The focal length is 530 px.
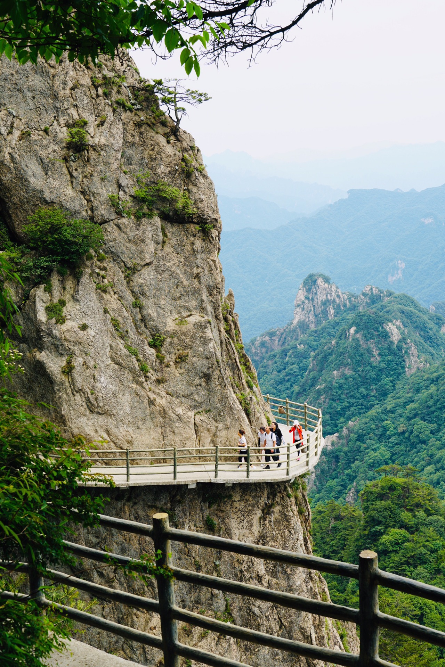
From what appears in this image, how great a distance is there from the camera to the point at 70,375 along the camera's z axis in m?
17.2

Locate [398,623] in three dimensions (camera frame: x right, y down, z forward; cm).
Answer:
(113, 187, 344)

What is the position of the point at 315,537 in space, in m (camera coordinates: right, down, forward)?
(7.88, 17.30, 45.25)

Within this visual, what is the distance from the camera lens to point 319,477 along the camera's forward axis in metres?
73.0

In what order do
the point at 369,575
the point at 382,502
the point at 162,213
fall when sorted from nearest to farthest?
the point at 369,575 → the point at 162,213 → the point at 382,502

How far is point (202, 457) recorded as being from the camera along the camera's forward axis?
18.5 metres

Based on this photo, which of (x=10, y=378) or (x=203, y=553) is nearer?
(x=10, y=378)

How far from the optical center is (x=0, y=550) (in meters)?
4.39

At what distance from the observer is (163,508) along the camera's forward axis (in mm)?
16859

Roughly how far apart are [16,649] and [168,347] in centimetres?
1686

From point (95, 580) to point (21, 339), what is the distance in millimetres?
7866

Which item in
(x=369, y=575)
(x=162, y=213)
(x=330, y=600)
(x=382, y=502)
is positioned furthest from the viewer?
(x=382, y=502)

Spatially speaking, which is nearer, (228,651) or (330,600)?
(228,651)

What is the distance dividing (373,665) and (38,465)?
8.45 ft

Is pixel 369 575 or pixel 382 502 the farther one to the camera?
pixel 382 502

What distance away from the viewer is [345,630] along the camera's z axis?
23.3 meters

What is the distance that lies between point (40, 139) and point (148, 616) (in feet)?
52.9

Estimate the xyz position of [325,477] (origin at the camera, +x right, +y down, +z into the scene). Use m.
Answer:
(14.06, 19.63, 72.62)

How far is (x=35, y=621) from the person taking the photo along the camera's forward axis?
2.84m

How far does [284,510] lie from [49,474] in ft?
57.1

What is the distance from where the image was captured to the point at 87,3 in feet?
14.0

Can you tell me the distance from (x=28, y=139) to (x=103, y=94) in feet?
12.1

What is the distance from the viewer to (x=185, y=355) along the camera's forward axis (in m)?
19.6
